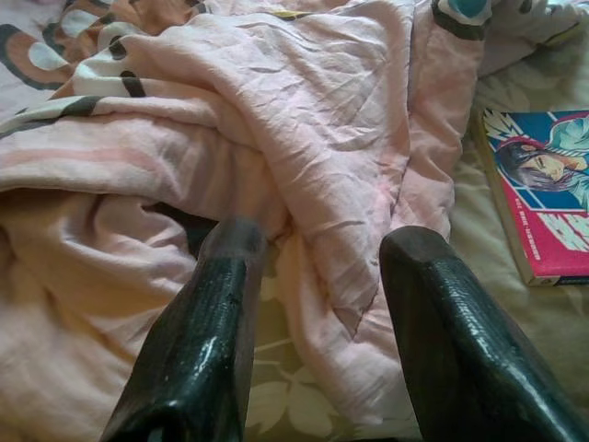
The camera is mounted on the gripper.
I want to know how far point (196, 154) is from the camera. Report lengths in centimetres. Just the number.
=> 21.0
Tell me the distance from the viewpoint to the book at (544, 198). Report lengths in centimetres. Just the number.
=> 27.0
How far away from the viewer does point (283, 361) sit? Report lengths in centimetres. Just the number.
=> 23.0
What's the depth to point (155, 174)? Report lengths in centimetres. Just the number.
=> 19.3
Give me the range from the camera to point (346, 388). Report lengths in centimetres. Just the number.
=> 20.3
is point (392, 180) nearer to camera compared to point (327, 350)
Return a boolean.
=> false
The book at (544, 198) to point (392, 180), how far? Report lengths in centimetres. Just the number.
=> 11.7
